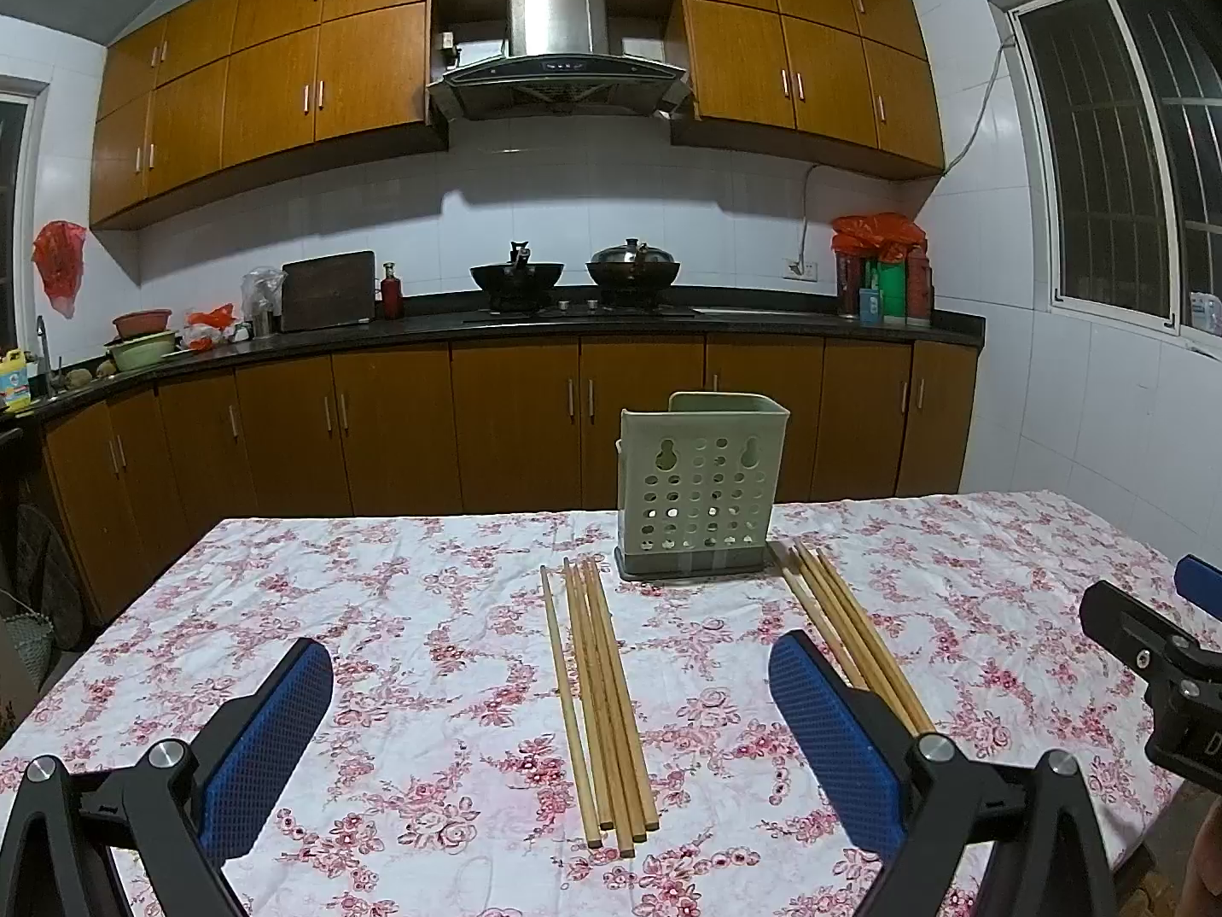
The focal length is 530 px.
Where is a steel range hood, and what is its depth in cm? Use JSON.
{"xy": [560, 66], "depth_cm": 129.6}
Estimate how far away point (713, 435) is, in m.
0.388
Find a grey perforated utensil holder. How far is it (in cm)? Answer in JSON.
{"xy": [697, 463], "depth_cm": 39.9}
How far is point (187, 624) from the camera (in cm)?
35.9
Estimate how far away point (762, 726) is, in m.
0.270
